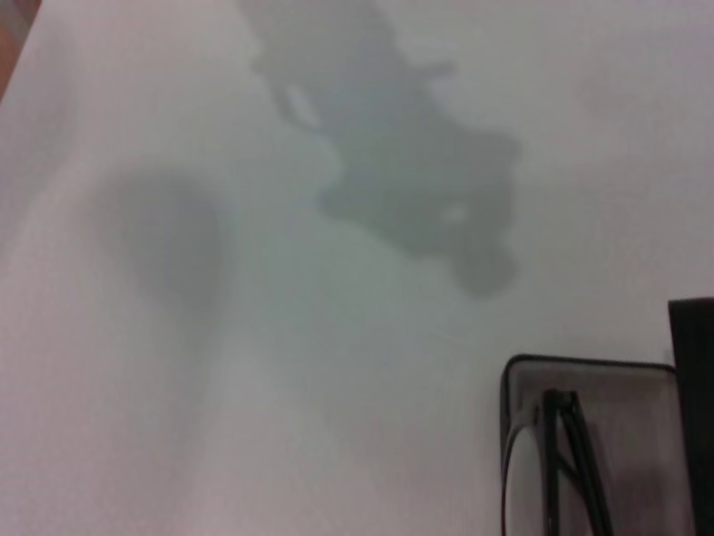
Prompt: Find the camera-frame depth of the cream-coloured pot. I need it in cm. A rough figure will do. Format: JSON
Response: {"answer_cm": null}

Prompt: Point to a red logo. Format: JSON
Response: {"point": null}

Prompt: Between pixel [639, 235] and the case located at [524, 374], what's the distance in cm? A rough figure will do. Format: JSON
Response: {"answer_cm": 9}

